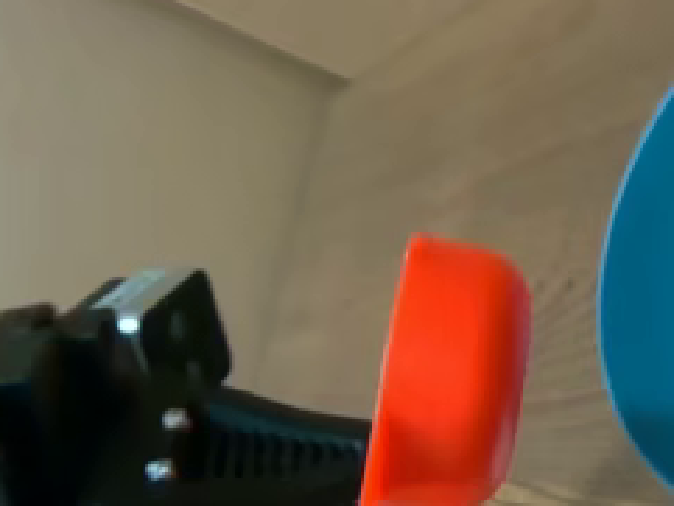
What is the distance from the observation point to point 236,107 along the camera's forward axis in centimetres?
96.2

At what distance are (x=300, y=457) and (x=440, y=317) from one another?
0.06m

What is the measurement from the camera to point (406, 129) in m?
0.78

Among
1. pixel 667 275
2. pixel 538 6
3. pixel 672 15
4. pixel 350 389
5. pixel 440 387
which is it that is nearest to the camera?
pixel 440 387

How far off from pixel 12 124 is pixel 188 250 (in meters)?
0.20

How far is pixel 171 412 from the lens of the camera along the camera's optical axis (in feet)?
0.74

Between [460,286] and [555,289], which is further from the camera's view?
[555,289]

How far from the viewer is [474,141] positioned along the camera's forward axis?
2.168 ft

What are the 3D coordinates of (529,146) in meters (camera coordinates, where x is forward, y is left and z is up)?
(0.586, -0.126, 0.069)

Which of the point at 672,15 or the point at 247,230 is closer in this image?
the point at 672,15

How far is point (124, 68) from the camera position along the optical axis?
922 mm

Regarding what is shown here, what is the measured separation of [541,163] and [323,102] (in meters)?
0.47

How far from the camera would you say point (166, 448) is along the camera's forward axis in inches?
8.42

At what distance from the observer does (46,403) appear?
0.689 ft

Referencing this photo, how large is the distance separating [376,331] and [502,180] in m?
0.18

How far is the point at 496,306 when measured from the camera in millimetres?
194

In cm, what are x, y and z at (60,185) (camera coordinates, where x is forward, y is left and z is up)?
(90.9, 26.3, 6.3)

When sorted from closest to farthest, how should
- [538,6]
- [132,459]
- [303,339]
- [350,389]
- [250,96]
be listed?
[132,459], [538,6], [350,389], [303,339], [250,96]

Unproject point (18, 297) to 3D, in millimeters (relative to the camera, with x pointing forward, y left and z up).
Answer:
(897, 301, -44)

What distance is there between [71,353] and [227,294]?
74.9 cm

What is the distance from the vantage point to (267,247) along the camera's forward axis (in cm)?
97.5

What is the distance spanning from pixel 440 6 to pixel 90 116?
0.36m

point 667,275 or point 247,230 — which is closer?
point 667,275
